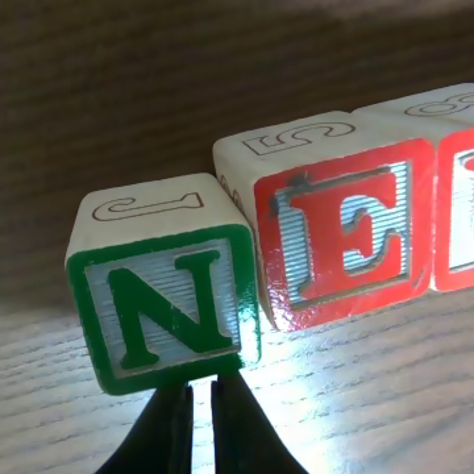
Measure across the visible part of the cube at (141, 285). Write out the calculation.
True size: about 2.7 cm
Edges: (76, 299), (254, 263)
Size in the image = sqrt((254 - 76)^2 + (299 - 263)^2) = 182 px
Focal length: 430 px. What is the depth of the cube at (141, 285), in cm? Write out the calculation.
Depth = focal length * true size / size in the image = 430 * 2.7 / 182 = 6.4 cm
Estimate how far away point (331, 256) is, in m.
0.07
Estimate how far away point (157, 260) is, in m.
0.06
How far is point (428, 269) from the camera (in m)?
0.07
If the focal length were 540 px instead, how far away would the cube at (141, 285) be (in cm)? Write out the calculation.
Depth = focal length * true size / size in the image = 540 * 2.7 / 182 = 8.0 cm
